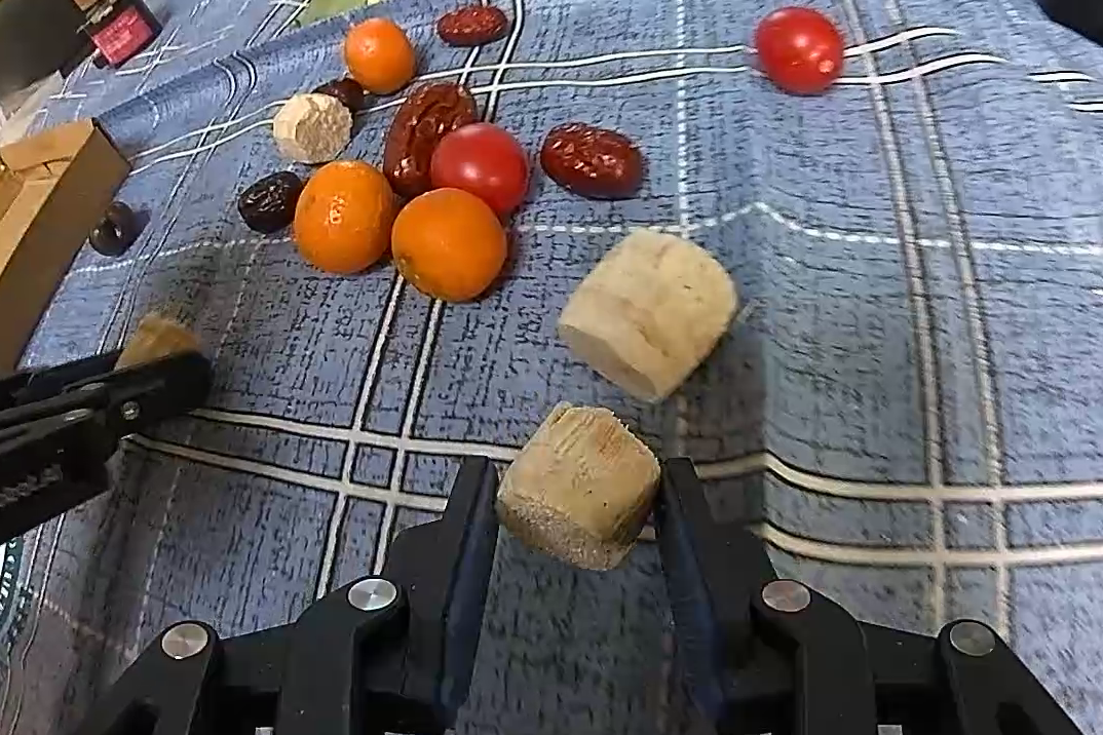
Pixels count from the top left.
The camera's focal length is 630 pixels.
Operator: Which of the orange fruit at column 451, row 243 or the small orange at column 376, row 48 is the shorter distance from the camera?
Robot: the orange fruit
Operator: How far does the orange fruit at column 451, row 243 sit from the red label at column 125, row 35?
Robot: approximately 0.475 m
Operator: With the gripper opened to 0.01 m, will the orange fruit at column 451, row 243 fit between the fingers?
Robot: no
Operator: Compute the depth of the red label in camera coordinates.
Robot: approximately 0.401 m
